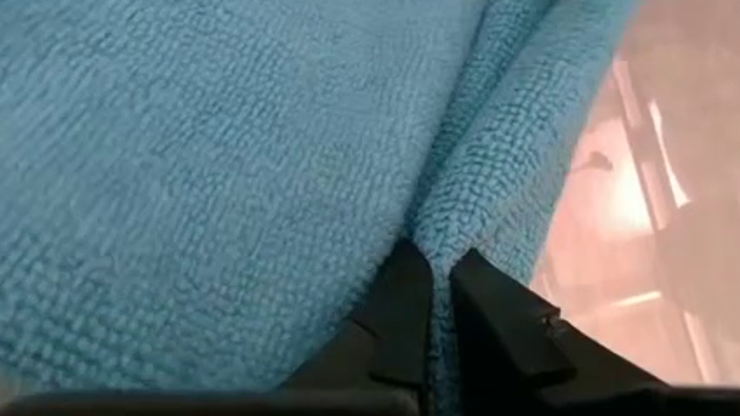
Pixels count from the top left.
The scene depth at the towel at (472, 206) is 0.100 m.
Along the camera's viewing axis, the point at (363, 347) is 0.068 m out.
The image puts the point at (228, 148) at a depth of 0.099 m.
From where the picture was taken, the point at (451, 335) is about 0.092 m away.
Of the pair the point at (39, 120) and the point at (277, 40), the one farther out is the point at (277, 40).
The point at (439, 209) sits 0.102 m from the camera.
